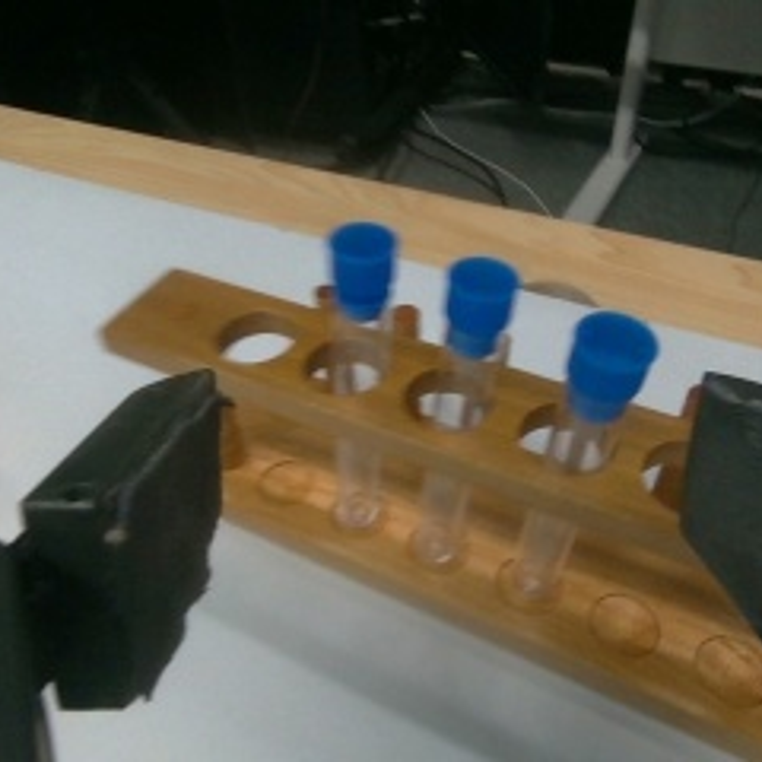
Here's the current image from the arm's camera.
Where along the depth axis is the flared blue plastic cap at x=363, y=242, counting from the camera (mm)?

Around 156mm.

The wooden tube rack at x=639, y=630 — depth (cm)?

Around 20cm.

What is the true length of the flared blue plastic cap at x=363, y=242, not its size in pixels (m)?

Around 0.02m.

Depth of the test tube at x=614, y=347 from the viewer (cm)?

Around 13cm.

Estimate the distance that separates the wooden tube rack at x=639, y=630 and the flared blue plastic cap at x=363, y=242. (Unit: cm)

Around 14cm.

